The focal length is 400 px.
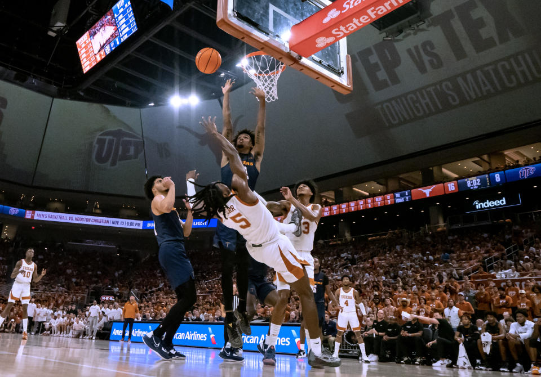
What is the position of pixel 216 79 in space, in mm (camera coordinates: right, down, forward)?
(-2643, -5300, 19578)

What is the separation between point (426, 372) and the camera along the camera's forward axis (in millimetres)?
4746

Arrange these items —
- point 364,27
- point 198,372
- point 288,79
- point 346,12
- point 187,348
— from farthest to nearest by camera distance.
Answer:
point 288,79
point 364,27
point 187,348
point 346,12
point 198,372

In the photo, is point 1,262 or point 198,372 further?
point 1,262

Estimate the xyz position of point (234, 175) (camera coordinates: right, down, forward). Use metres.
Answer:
(-0.30, -0.11, 3.36)

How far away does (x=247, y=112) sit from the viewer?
2009 centimetres

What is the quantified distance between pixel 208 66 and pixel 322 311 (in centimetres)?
514

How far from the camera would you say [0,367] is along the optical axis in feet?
8.70

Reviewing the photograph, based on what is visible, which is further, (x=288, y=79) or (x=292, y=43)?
(x=288, y=79)

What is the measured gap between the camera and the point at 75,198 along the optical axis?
28.5 metres

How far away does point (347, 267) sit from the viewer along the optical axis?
20.2 m

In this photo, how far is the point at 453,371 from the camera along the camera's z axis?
16.9 ft

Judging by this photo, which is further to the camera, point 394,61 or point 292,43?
point 394,61

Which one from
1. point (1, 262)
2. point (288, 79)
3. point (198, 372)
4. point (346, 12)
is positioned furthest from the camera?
point (1, 262)

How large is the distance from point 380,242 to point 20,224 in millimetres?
24686

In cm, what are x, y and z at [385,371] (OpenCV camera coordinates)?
(124, 199, 437)

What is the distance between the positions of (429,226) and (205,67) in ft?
54.9

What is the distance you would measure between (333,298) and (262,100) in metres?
3.69

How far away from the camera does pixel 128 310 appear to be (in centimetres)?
1159

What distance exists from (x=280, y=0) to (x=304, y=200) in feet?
10.9

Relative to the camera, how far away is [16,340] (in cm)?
812

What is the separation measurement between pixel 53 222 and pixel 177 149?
33.7ft

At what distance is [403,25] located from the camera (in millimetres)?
14758
